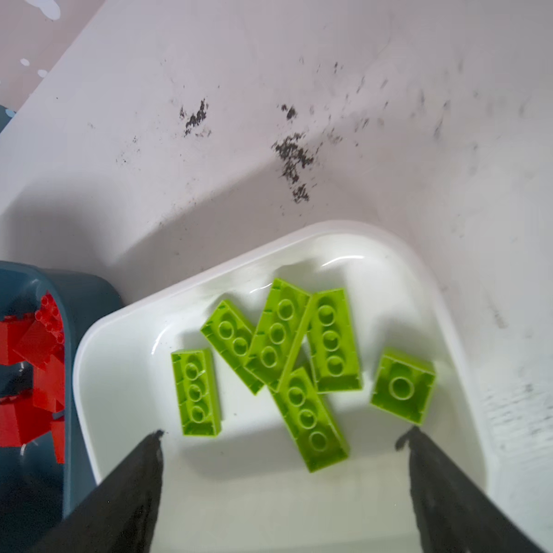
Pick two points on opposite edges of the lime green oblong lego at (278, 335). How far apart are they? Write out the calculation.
True size ≈ 6.9 cm
Edges: (263, 381), (296, 286)
Size in pixels = √((296 - 263)² + (381 - 286)²) = 101 px
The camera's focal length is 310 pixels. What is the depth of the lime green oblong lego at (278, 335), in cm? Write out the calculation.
Depth = focal length × true size / size in pixels = 310 × 6.9 / 101 = 21.2 cm
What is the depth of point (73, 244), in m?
0.301
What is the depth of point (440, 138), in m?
0.194
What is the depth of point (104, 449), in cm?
22.5
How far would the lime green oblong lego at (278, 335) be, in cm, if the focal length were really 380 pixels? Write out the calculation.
Depth = focal length × true size / size in pixels = 380 × 6.9 / 101 = 26.0 cm
